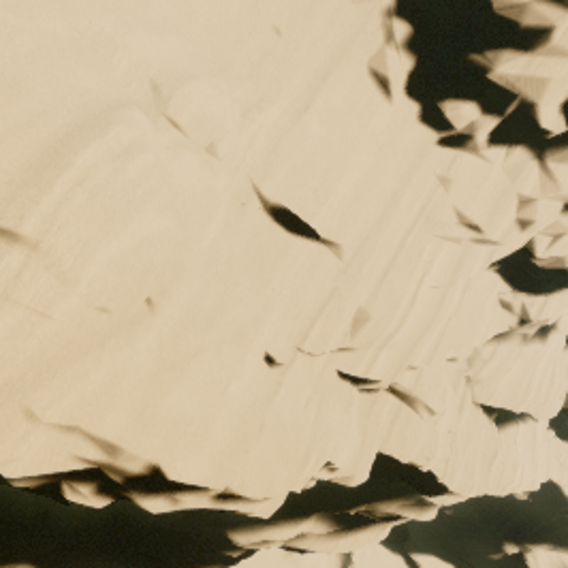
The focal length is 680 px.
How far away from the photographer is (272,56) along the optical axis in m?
13.4

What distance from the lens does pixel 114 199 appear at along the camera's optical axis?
27.6 feet

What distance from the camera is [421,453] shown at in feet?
51.5

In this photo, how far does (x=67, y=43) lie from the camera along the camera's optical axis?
8.86 metres

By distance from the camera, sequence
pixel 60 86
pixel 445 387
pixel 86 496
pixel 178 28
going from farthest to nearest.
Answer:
pixel 445 387
pixel 178 28
pixel 86 496
pixel 60 86

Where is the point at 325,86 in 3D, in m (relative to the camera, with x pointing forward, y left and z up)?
(14.33, -0.95, 3.61)

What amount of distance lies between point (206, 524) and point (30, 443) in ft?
58.3

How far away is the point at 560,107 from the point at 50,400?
41.0 feet

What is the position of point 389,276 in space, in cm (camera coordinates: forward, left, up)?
(1444, -225, 9)

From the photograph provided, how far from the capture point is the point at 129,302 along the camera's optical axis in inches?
350

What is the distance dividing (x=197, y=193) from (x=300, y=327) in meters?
3.66

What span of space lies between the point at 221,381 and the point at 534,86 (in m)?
9.47

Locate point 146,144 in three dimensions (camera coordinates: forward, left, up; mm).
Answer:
(9072, 1492, 1504)

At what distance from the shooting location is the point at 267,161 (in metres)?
12.9

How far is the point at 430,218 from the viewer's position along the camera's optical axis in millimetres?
15374

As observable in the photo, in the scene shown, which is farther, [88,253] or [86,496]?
[86,496]

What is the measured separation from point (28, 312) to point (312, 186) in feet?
21.2

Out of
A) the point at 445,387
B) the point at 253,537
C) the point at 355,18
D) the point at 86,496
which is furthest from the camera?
the point at 253,537

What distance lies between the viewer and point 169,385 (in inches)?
380

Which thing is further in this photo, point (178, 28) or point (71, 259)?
point (178, 28)

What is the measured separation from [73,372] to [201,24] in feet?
19.7

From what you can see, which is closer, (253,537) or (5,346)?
(5,346)

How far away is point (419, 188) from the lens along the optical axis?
1516cm
